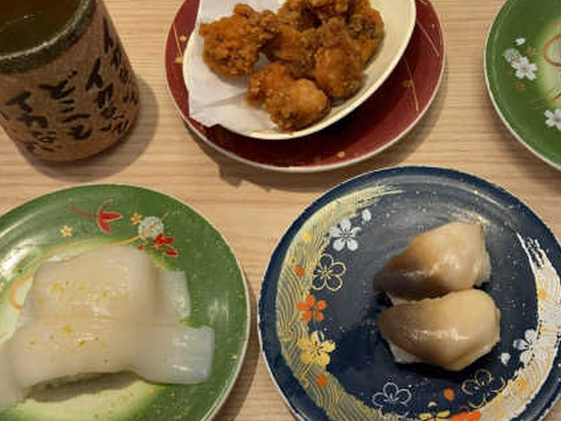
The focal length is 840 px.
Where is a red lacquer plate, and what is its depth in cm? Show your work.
Position in the image: (344, 133)
Endpoints: (169, 85), (434, 96)
Size in the image = √((434 - 169)² + (96 - 85)²) = 265 px
Physical size ≈ 13.6 cm
Distance = focal length · physical size / size in the image = 840 · 13.6 / 265 = 43.1 cm
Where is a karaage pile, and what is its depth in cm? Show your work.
Position in the image: (299, 49)
Endpoints: (215, 72), (382, 24)
Size in the image = √((382 - 215)² + (72 - 24)²) = 174 px
Physical size ≈ 8.8 cm
Distance = focal length · physical size / size in the image = 840 · 8.8 / 174 = 42.5 cm
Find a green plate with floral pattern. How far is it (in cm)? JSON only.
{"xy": [92, 408], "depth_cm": 35.4}
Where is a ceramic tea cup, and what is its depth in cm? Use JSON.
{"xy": [36, 44], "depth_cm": 34.9}
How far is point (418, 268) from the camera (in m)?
0.37
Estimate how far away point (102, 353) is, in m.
0.35
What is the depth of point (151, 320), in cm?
36.5
